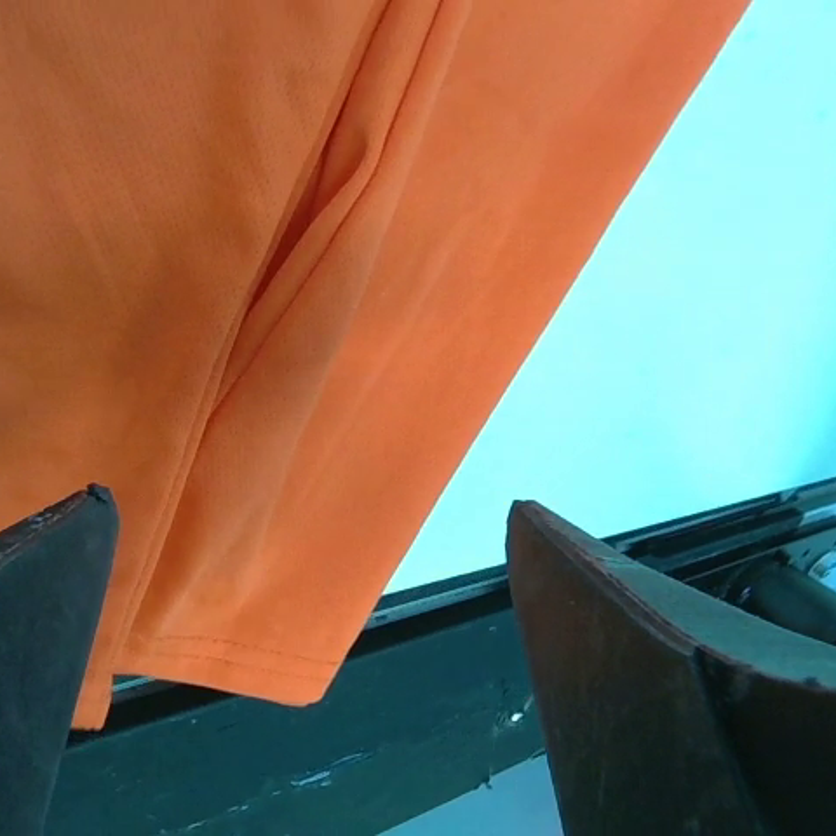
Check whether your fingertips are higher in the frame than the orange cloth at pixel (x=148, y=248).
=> no
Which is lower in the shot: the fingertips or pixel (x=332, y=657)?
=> pixel (x=332, y=657)
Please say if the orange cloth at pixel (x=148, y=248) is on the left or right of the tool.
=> left
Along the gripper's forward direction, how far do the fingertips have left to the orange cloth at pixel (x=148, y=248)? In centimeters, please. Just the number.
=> 5.6
